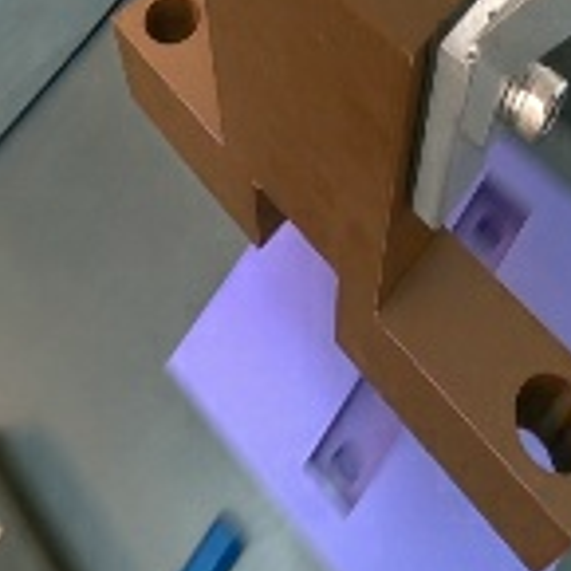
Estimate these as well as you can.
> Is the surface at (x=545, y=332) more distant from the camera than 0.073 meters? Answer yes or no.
yes
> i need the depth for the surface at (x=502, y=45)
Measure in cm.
9.7
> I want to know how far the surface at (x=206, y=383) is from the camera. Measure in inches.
15.5
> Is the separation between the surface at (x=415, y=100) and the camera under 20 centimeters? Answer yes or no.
yes
